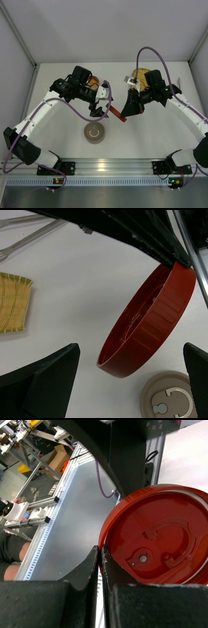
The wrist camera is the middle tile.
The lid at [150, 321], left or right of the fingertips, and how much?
right: 1.2 centimeters
